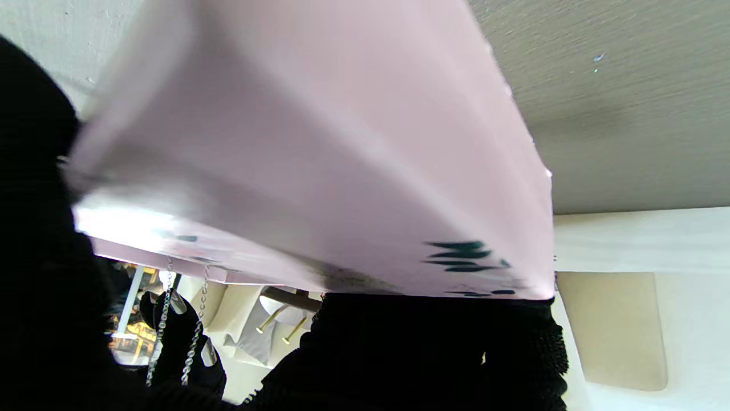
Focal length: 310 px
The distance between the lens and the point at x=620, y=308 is 12.2 inches.
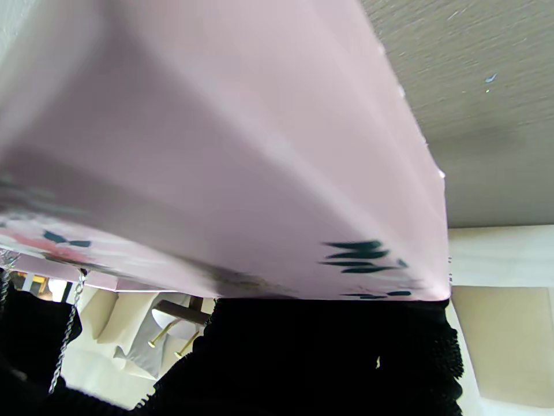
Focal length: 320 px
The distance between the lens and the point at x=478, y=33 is 5.9 inches.
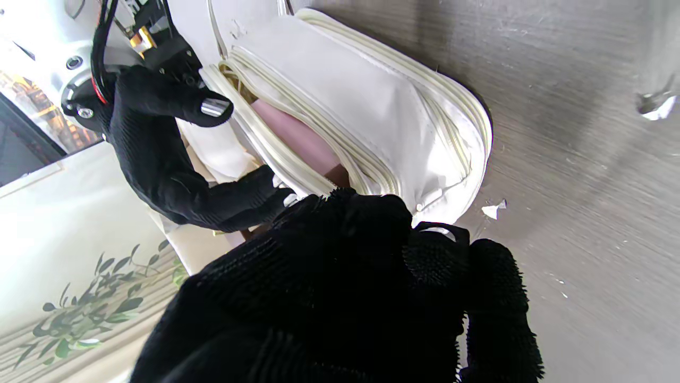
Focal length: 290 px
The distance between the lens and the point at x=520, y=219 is 7.8 inches.
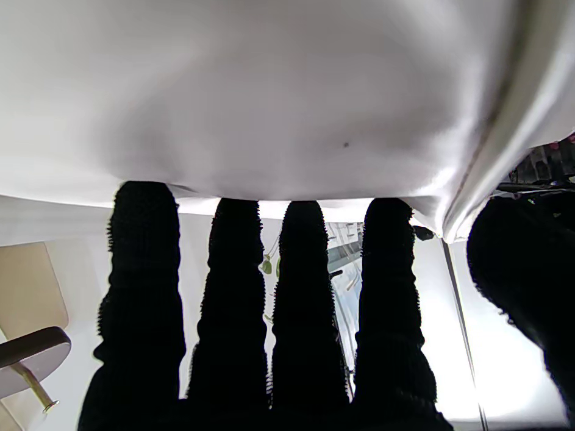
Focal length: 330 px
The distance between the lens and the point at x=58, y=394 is 16.2 inches.
